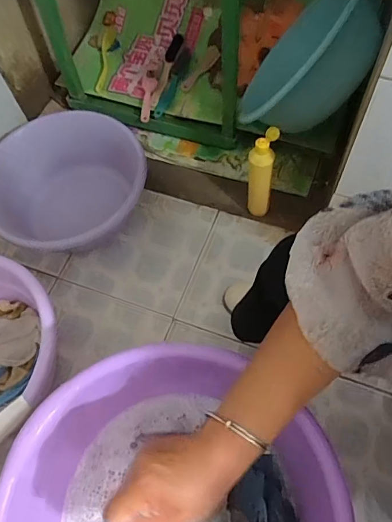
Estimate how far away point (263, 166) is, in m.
0.888
